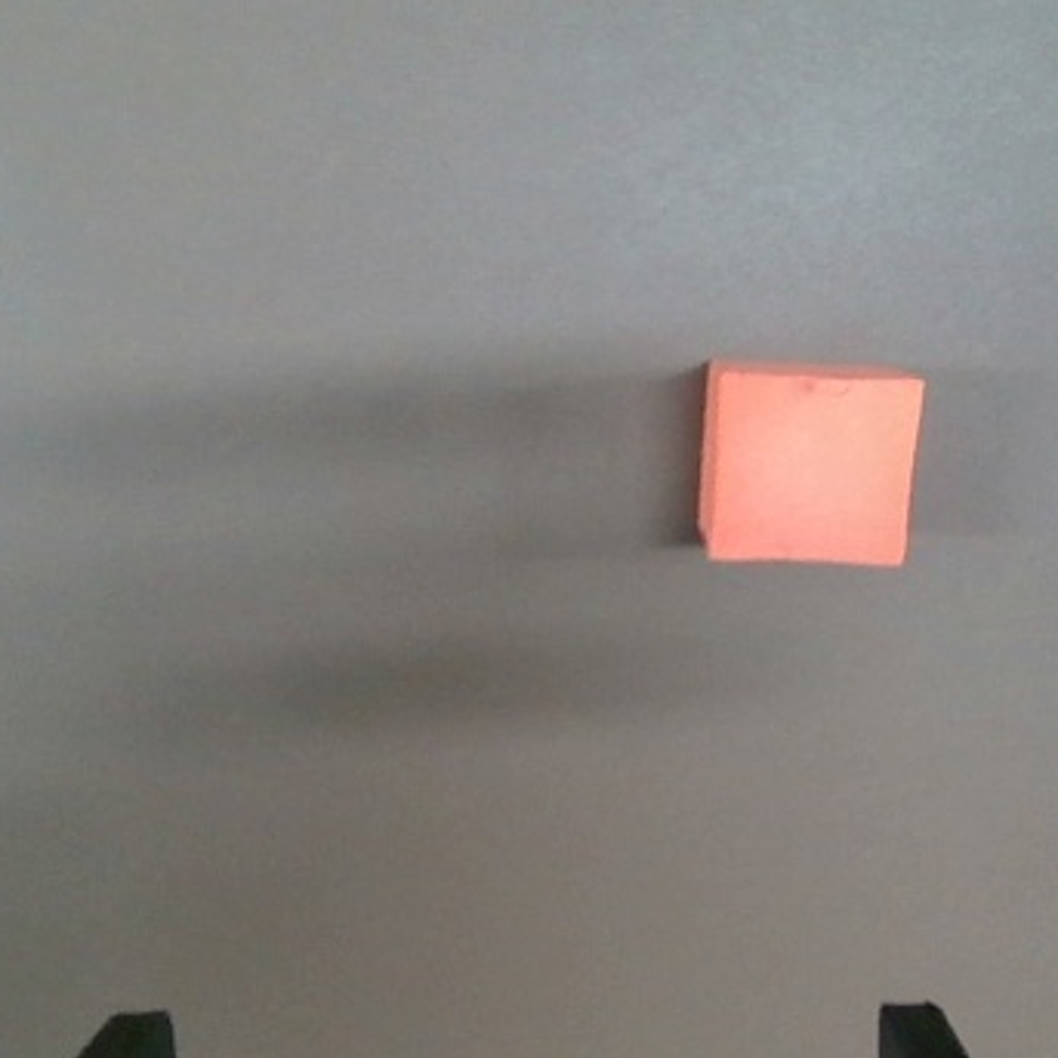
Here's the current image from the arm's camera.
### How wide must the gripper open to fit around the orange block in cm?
6.5 cm

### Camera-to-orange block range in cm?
37.5 cm

